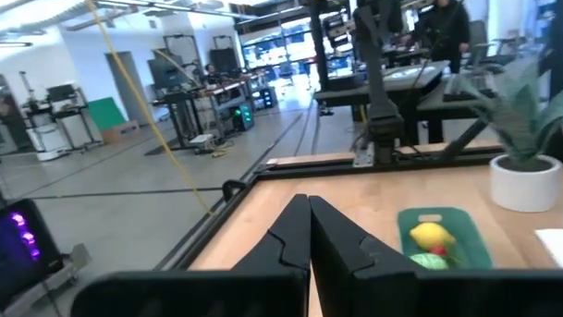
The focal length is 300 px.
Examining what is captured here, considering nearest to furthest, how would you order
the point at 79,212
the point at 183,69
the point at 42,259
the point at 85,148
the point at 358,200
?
the point at 358,200 < the point at 42,259 < the point at 79,212 < the point at 183,69 < the point at 85,148

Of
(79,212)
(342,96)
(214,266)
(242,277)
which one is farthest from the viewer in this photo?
(79,212)

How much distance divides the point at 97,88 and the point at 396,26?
6.484m

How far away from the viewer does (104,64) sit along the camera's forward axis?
5743 mm

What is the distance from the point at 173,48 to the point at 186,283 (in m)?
5.455

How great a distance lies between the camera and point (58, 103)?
17.796 ft

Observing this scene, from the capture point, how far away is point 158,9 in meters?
5.203

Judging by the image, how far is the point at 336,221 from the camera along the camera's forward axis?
8.3 centimetres

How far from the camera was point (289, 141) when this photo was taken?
3.909 meters

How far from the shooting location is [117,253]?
2286mm

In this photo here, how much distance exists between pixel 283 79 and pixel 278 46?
0.555 m

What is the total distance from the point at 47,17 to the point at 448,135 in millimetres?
6459

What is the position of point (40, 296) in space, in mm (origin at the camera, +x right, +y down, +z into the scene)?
(-1537, 877, 1894)

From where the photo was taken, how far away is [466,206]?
561 millimetres

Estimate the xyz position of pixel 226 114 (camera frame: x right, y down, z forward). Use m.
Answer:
(-0.944, -0.767, 5.190)

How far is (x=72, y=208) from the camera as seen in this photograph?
3.384m

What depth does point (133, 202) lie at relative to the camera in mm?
3217

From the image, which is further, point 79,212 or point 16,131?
point 16,131

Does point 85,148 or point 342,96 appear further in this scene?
point 85,148

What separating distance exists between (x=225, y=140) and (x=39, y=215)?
306.5 cm

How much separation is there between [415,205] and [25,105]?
6.716 meters

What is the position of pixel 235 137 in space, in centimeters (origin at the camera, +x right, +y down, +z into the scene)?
(-76.3, -35.0, 495.3)

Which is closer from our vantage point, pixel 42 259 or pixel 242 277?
pixel 242 277
